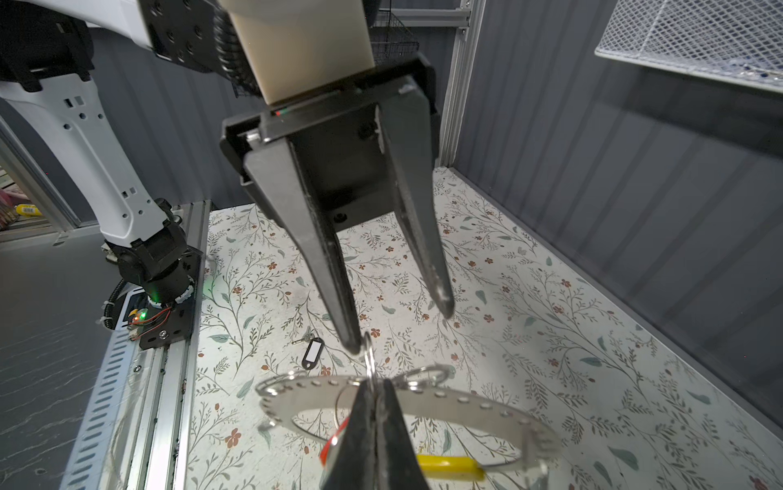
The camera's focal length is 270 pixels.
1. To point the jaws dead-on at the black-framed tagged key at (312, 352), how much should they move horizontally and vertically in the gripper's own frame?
Move 10cm left and 25cm down.
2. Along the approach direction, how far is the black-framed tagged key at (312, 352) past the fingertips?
25cm ahead.
